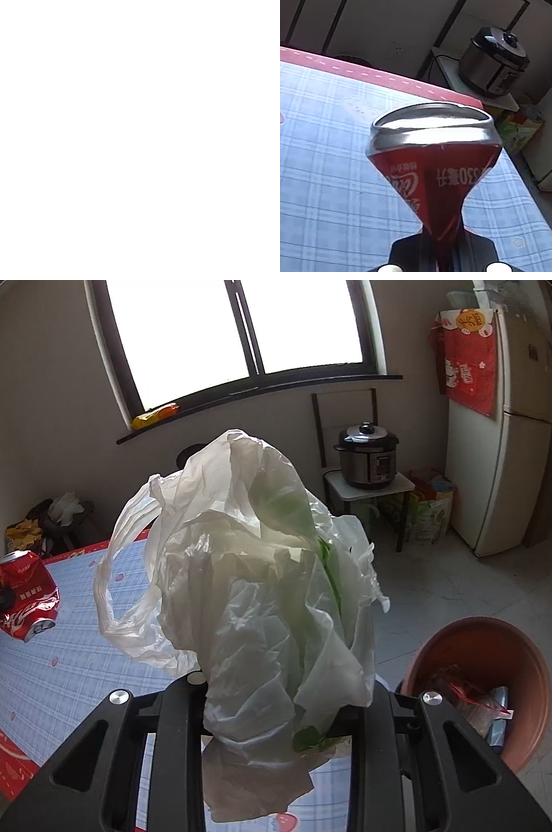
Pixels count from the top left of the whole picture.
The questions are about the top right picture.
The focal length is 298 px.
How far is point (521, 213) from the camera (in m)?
0.446
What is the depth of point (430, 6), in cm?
130.8
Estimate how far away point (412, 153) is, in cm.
8.9
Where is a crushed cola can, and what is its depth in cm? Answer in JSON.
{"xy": [435, 160], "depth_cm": 8.9}
